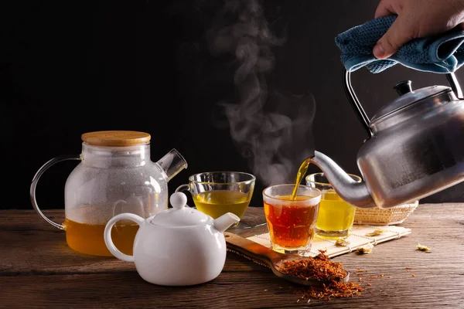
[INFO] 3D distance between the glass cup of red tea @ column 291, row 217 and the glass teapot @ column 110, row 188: 25 cm
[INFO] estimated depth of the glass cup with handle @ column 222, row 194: 128 cm
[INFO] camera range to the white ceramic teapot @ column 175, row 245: 104 cm
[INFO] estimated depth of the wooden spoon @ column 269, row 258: 111 cm
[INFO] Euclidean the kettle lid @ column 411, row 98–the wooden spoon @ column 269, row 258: 28 cm
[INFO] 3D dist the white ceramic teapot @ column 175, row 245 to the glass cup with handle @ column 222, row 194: 25 cm
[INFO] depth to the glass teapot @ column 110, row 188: 116 cm
